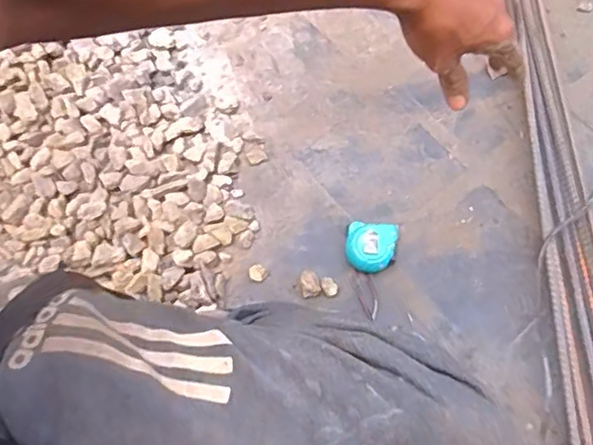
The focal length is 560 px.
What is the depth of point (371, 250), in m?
0.78
